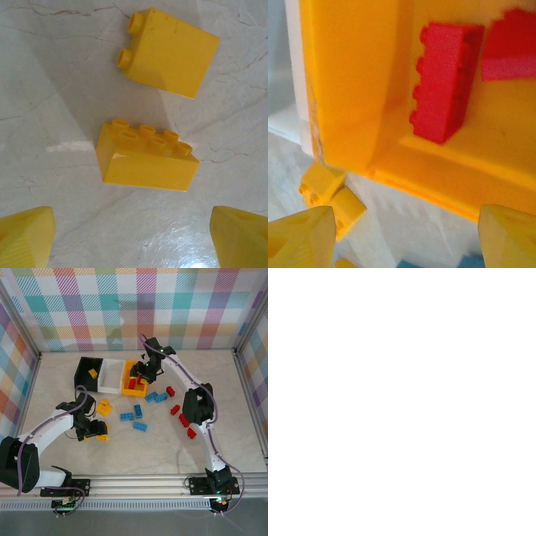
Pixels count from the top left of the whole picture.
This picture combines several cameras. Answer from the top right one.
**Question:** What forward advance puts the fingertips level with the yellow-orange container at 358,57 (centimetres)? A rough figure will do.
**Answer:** About 6 cm

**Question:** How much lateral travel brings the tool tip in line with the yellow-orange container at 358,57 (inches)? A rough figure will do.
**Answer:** 1 in to the left

